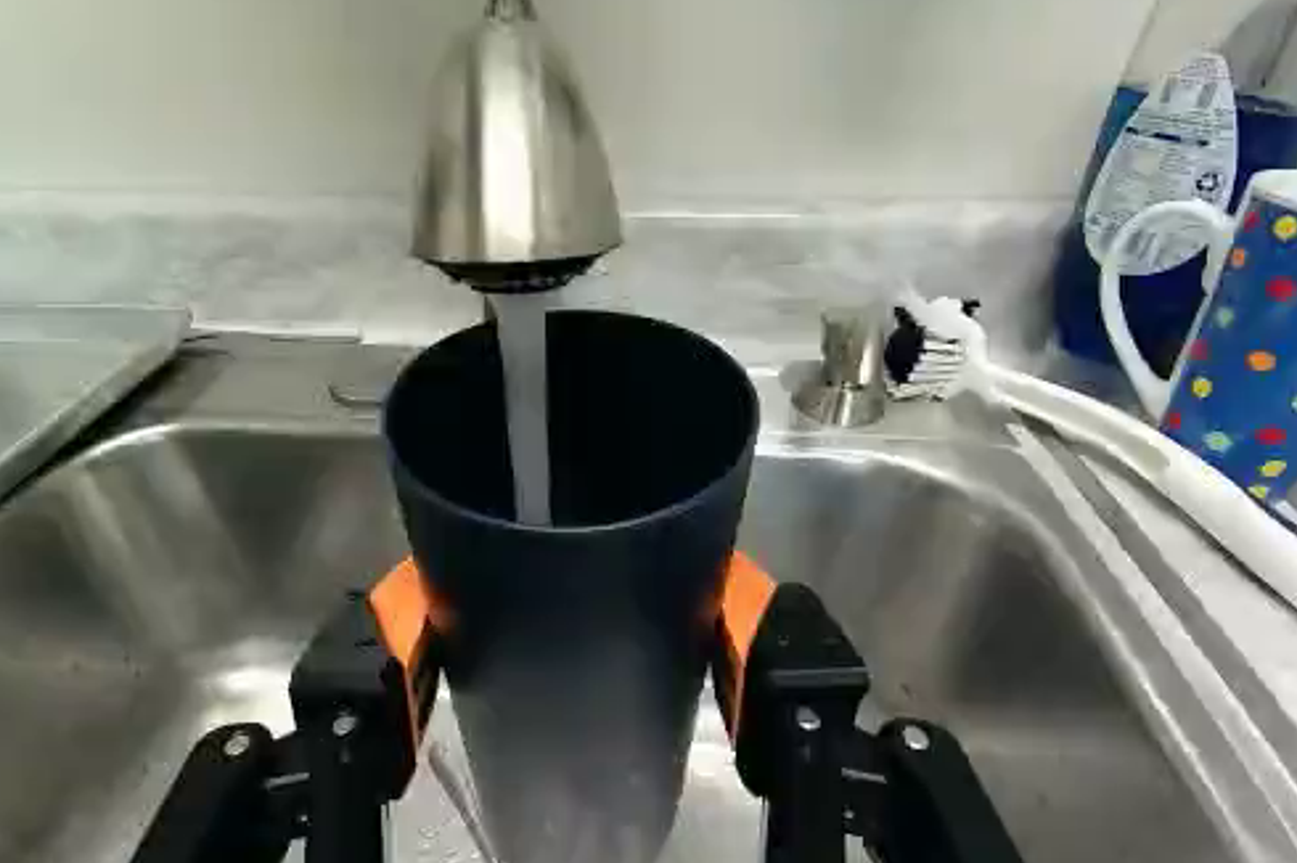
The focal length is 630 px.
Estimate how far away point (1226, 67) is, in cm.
28.7
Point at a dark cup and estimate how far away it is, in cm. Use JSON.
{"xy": [578, 620], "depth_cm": 11.0}
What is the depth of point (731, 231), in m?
0.414
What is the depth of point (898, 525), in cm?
34.8
